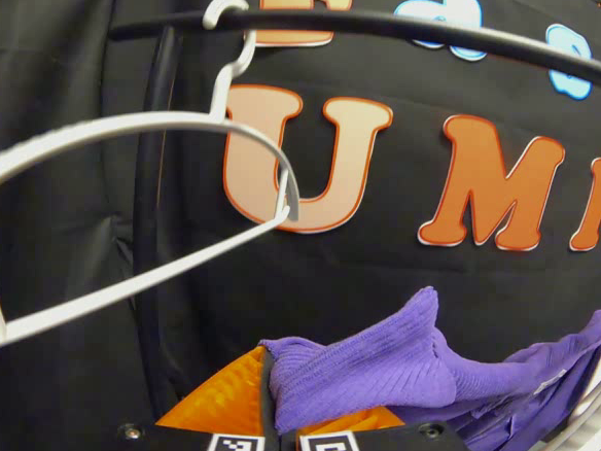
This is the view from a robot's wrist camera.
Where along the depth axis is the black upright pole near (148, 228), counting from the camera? I'd say 20.5 centimeters.
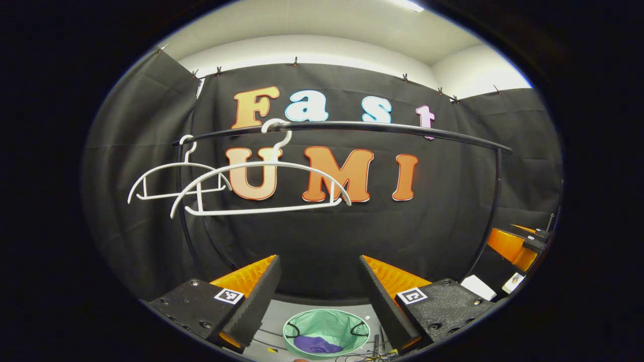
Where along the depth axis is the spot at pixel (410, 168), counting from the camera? I'd say 80.4 centimeters.
